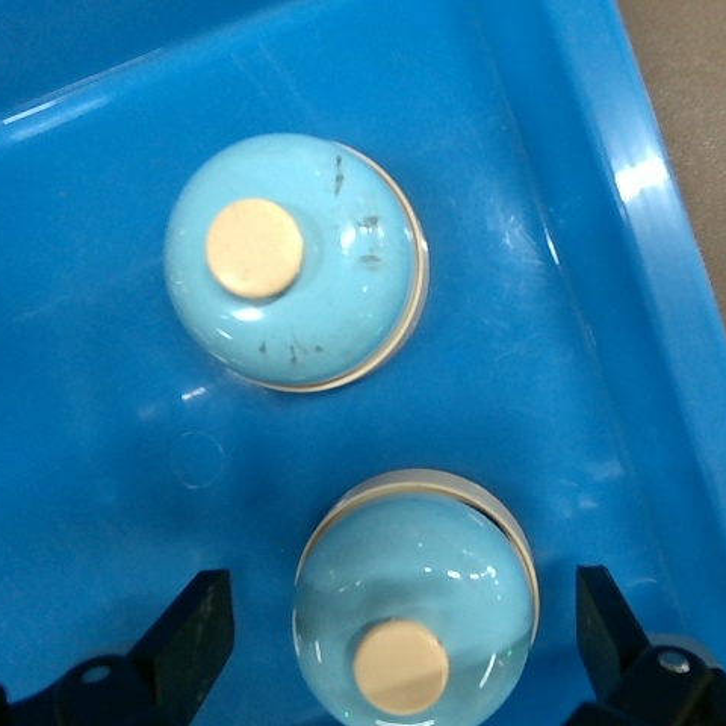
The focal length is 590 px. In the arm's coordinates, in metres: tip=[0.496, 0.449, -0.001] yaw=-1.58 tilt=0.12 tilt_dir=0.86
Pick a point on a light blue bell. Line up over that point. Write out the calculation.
Light blue bell: pixel (412, 607)
Where the gripper would land: (403, 578)
Offset right in the image ~ 0.008 m
Offset up in the image ~ 0.009 m (measured parallel to the ground, though from here the point appears below the landing spot)
Image right, in the arm's axes = (cos(yaw), sin(yaw)) = (cos(-1.58), sin(-1.58)) = (-0.009, -1.000)
Image up, in the arm's axes = (-sin(yaw), cos(yaw)) = (1.000, -0.009)
Move = offset right * image right + offset up * image up = 0.008 * (-0.009, -1.000) + 0.009 * (1.000, -0.009) = (0.009, -0.008) m
Goal = tip + move = (0.496, 0.449) + (0.009, -0.008) = (0.505, 0.441) m
Distance to move = sqrt(0.009**2 + (-0.008)**2) = 0.012 m
Lined up already (within 0.02 m)? 0.012 < 0.02, so yes
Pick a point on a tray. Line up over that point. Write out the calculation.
Tray: pixel (681, 303)
Where the gripper would land: (403, 578)
Offset right in the image ~ 0.067 m
Offset up in the image ~ 0.074 m
Image right, in the arm's axes = (cos(yaw), sin(yaw)) = (cos(-1.58), sin(-1.58)) = (-0.009, -1.000)
Image up, in the arm's axes = (-sin(yaw), cos(yaw)) = (1.000, -0.009)
Move = offset right * image right + offset up * image up = 0.067 * (-0.009, -1.000) + 0.074 * (1.000, -0.009) = (0.073, -0.068) m
Goal = tip + move = (0.496, 0.449) + (0.073, -0.068) = (0.569, 0.381) m
Distance to move = sqrt(0.073**2 + (-0.068)**2) = 0.100 m
Lined up already (within 0.02 m)? 0.100 >= 0.02, so no
